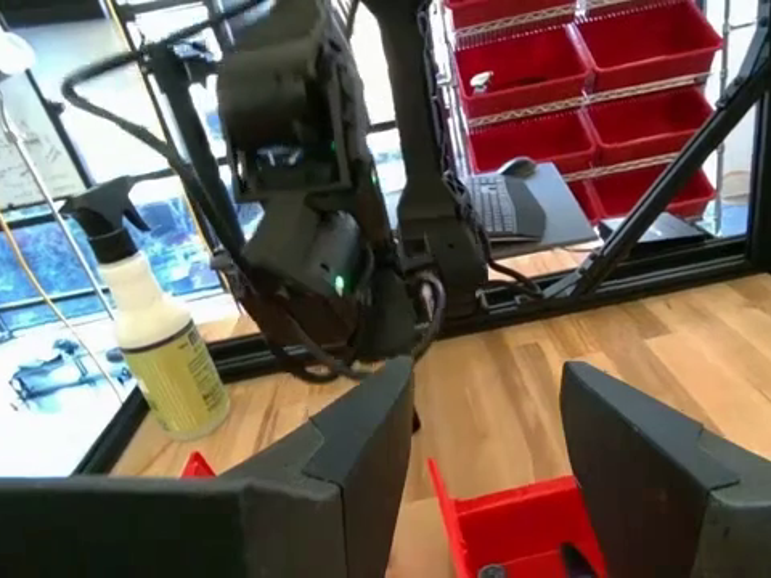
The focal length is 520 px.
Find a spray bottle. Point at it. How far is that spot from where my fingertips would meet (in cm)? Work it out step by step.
Where the fingertips would meet: at (490, 385), depth ≈ 11.0 cm
Spray bottle: at (164, 347), depth ≈ 47.3 cm
Forward = object depth − fingertip depth = 47.3 − 11.0 = 36.3 cm
Right of the fingertips ≈ -26.3 cm
Down from the fingertips ≈ 3.0 cm
Total distance = √(forward² + right² + down²) = √(36.3² + (-26.3)² + 3.0²) = 44.9 cm
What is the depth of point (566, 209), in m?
1.162
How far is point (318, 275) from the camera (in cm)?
27.9
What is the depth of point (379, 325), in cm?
35.1
